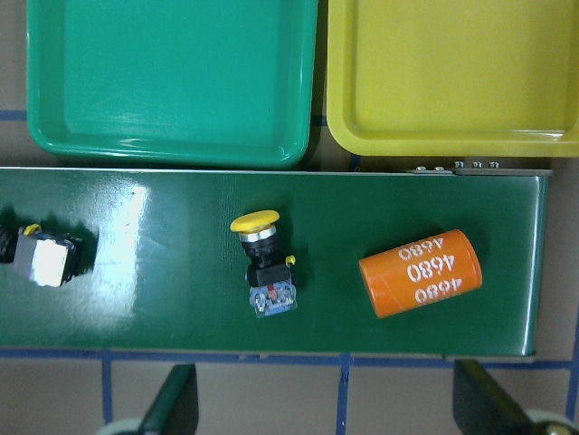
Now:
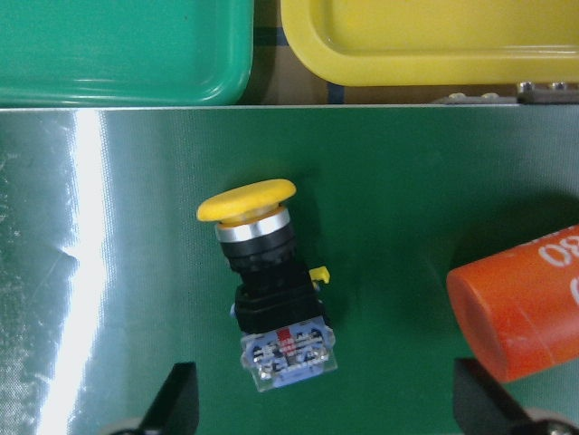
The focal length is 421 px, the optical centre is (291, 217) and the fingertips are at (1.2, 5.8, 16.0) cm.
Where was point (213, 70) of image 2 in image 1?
[284, 141]
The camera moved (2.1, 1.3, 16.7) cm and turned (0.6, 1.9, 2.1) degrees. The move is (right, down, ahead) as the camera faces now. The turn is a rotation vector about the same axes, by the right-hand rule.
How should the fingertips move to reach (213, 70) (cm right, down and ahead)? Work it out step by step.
In image 1: (284, 141)
Lens distortion: small
Without the rotation = (284, 141) rotated by (-0.6, -1.9, -2.1) degrees = (267, 146)
Disparity in y = 146 - 70 = 76 px
Pixels from centre = 146 - 217 = -71 px
Depth = (focal length * move down - pixels from centre * move ahead) / disparity = (421 * 1.3 - (-71) * 16.7) / 76 = (547.3 - (-1185.7)) / 76 = 1733 / 76 = 22.8 cm
Right of the camera = (x - centre x) * depth / focal length = (213 - 291) * 22.8 / 421 = -4.2 cm
Down from the camera = (y - centre y) * depth / focal length = (70 - 217) * 22.8 / 421 = -8.0 cm
Offset = (right, down, depth) - fingertips = (-4.2, -8.0, 22.8) - (1.2, 5.8, 16.0) = (-5.4, -13.8, 6.8) cm
Would the fingertips close on that exact spot? no
